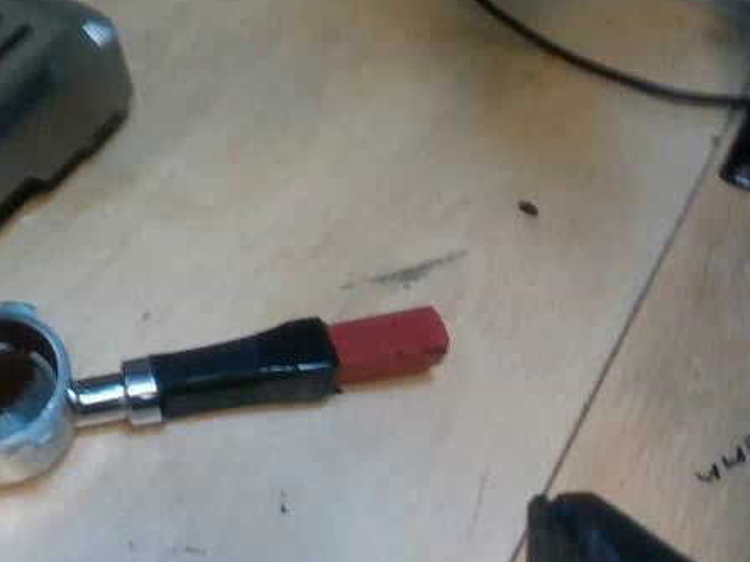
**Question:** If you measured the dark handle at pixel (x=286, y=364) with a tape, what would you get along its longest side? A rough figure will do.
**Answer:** The estimated length of the dark handle at pixel (x=286, y=364) is 3 inches.

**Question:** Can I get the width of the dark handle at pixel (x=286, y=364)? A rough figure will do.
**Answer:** The real-world width of the dark handle at pixel (x=286, y=364) is close to 1 inch.

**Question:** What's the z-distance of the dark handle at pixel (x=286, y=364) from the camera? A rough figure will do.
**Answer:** The depth of the dark handle at pixel (x=286, y=364) is 16 inches.

